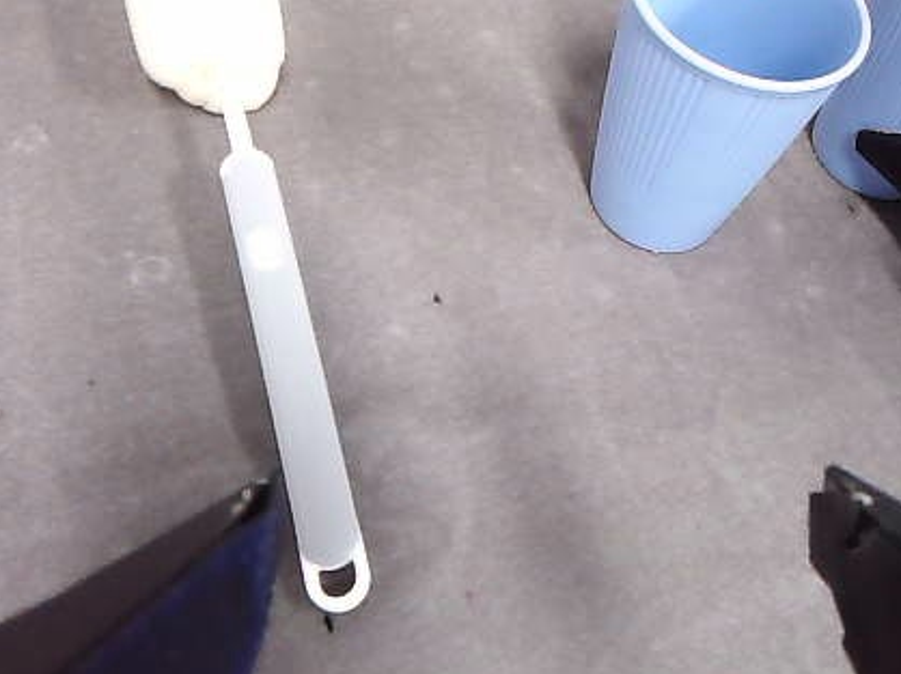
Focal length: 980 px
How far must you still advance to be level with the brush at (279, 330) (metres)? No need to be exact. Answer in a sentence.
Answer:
The forward distance from the fingertips along the gripper's pointing direction to the brush at (279, 330) is 0.18 metres.
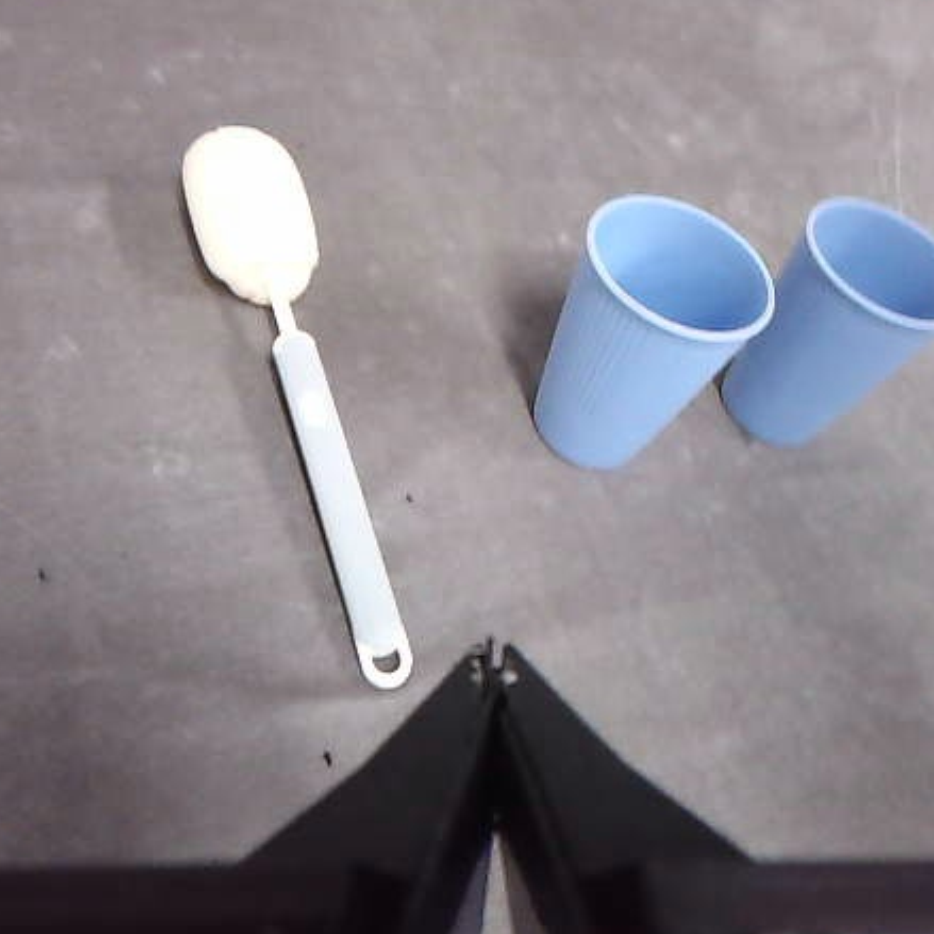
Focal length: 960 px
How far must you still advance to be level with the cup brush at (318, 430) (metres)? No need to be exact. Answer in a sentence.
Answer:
The forward distance from the fingertips along the gripper's pointing direction to the cup brush at (318, 430) is 0.26 metres.
